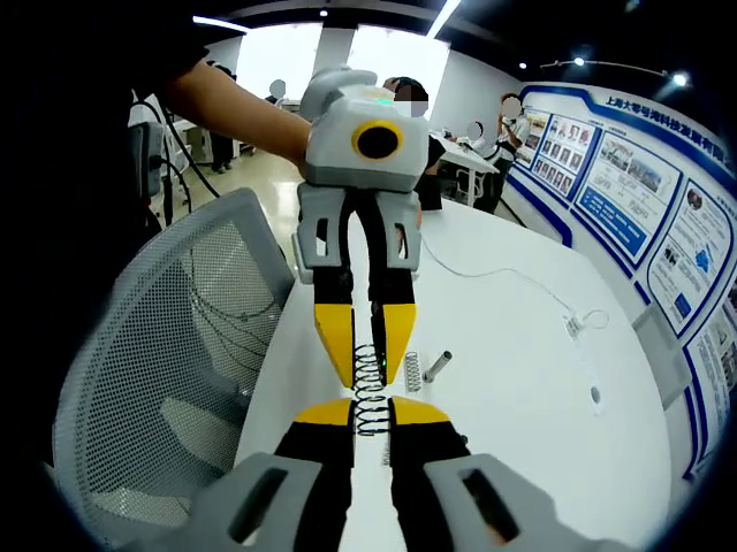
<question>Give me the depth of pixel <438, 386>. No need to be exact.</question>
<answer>~29cm</answer>
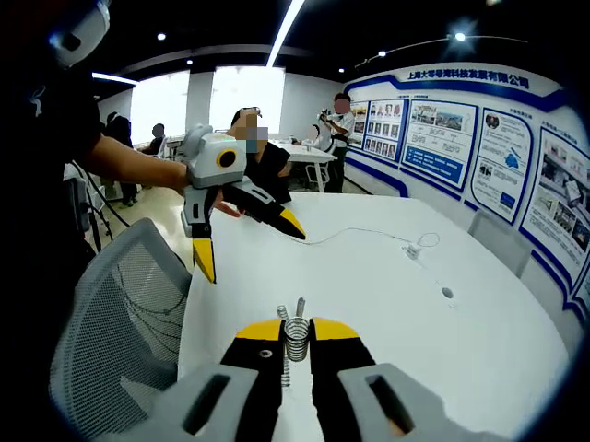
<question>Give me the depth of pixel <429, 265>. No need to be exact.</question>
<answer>~48cm</answer>
